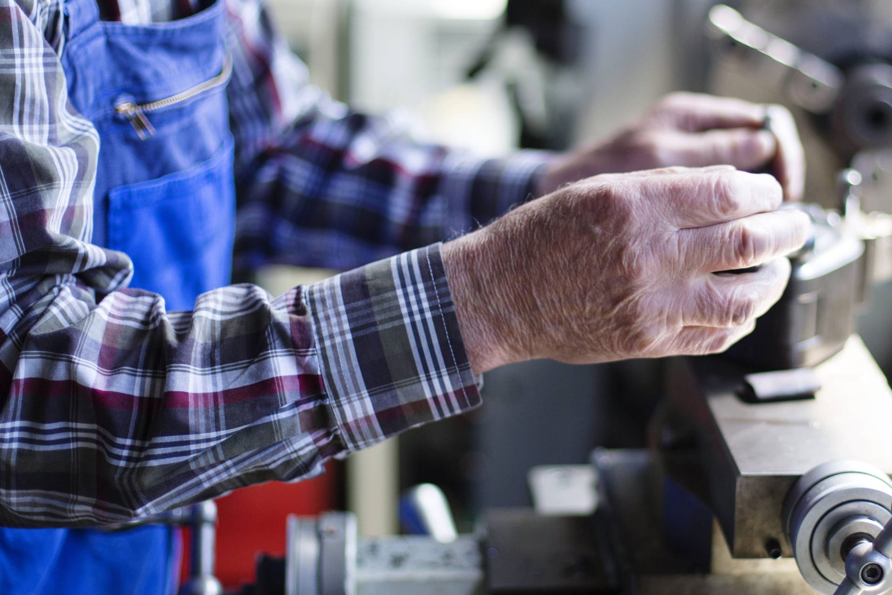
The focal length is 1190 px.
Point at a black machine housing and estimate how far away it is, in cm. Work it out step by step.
Position in the image: (811, 301)
Edge pixels: (770, 369), (850, 232)
Apparent span = √((850 − 770)² + (369 − 232)²) = 159 px
True span ≈ 8.3 cm
Depth = focal length × true span / apparent span = 1190 × 8.3 / 159 = 62.1 cm
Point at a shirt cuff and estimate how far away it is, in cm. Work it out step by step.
Position in the image: (390, 347)
Edge pixels: (383, 260), (396, 433)
Apparent span = √((396 − 383)² + (433 − 260)²) = 173 px
True span ≈ 8.4 cm
Depth = focal length × true span / apparent span = 1190 × 8.4 / 173 = 57.8 cm
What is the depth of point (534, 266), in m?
0.562
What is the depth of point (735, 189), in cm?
54.8
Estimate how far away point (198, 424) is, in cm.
55.2
